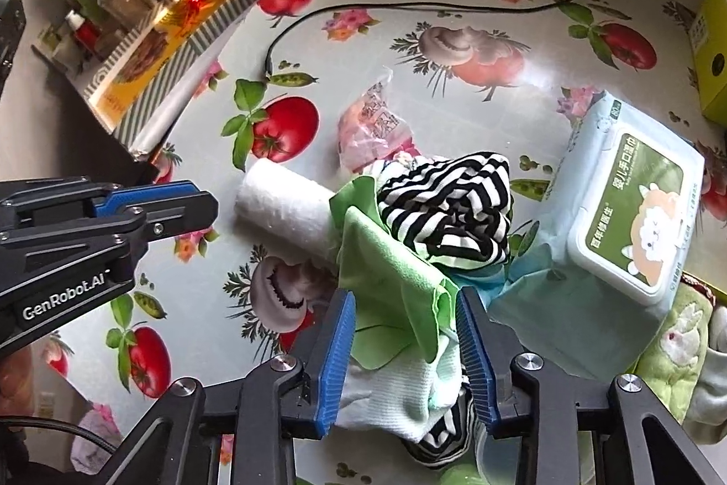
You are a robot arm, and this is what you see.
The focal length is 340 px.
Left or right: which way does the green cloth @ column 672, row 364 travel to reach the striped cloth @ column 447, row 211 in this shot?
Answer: left
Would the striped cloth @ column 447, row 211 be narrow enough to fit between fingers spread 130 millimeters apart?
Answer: Yes
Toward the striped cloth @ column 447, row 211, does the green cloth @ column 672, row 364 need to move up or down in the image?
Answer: up
